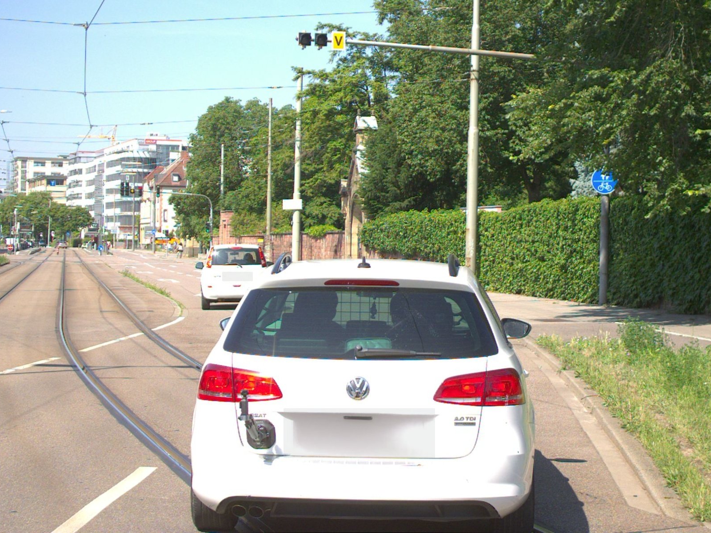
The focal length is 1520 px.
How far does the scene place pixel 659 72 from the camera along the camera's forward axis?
83.5 feet

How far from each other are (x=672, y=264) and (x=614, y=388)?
1609cm

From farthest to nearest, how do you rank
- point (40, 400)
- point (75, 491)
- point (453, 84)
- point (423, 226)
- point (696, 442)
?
point (453, 84), point (423, 226), point (40, 400), point (696, 442), point (75, 491)

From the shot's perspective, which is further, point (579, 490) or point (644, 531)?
point (579, 490)

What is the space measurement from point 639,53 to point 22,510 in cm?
1926

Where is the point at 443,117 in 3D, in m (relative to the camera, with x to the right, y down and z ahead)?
(3.26, -5.47, 56.20)

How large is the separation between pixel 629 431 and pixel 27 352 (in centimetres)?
1111

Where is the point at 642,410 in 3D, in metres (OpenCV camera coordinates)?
(2.58, 1.29, 13.68)

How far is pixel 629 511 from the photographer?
30.1 feet

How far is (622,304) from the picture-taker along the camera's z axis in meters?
34.0

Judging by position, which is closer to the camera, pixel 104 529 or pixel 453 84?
pixel 104 529

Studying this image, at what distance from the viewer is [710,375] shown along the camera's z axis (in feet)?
49.5

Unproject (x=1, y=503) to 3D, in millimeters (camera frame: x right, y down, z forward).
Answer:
(-2115, 1410, 9122)

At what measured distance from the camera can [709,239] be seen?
29.9 m

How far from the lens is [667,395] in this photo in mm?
14878

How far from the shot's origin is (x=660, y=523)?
350 inches

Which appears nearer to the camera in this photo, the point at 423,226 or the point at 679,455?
the point at 679,455

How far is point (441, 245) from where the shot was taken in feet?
167

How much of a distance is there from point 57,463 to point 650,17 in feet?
58.5

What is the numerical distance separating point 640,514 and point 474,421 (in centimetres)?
268

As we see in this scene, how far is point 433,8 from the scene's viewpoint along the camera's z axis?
66895 mm

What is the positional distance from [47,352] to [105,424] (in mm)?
8513

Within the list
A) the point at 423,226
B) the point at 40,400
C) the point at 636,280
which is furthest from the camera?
the point at 423,226
